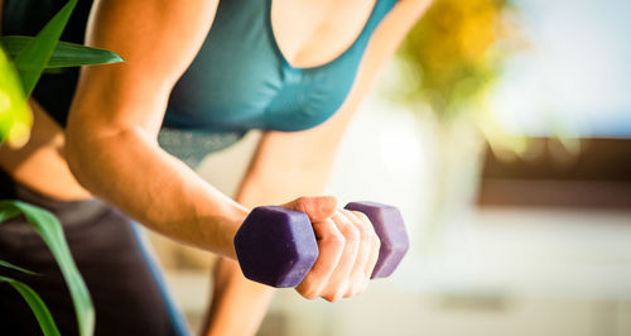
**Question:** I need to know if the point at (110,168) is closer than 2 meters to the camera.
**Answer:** Yes

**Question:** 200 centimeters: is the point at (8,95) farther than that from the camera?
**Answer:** No

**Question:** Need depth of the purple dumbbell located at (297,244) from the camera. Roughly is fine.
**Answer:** Roughly 97 centimeters from the viewpoint.

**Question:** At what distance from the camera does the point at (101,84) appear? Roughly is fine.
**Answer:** 108 centimeters, roughly.

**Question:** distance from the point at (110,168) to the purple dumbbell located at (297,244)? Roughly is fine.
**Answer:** Just about 22 centimeters.

